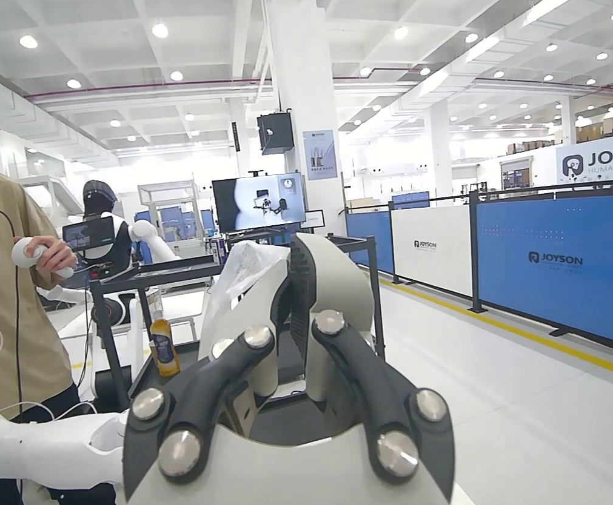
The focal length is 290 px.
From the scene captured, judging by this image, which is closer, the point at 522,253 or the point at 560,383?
the point at 560,383

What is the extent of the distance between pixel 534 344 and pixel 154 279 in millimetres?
2556

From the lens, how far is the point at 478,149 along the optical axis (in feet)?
20.365

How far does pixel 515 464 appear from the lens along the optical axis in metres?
1.264

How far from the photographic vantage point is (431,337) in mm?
2430

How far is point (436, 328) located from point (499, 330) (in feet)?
1.589

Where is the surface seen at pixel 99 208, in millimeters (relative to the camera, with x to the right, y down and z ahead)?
(-1180, -232, 1628)

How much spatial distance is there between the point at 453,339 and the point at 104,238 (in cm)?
248.5

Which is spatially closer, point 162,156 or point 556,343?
point 556,343

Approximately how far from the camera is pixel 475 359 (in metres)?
2.065

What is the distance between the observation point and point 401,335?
2518 millimetres

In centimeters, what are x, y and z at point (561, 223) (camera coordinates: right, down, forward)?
(176.0, -18.8, 200.5)

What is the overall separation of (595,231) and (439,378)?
1378 millimetres

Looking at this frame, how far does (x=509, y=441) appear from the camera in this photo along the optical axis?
1.383 meters

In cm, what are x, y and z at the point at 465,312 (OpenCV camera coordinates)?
(148.5, 60.0, 280.5)

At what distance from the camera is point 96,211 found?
162.6 cm

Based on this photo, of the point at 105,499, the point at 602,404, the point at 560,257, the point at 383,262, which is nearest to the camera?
the point at 105,499

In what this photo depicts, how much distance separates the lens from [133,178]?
585.3cm

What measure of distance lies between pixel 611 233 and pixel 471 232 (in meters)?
1.048

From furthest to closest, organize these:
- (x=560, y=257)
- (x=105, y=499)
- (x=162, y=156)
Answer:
(x=162, y=156), (x=560, y=257), (x=105, y=499)

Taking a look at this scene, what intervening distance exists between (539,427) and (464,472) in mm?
510

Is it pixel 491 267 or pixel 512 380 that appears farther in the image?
pixel 491 267

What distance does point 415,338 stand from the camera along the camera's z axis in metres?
2.434
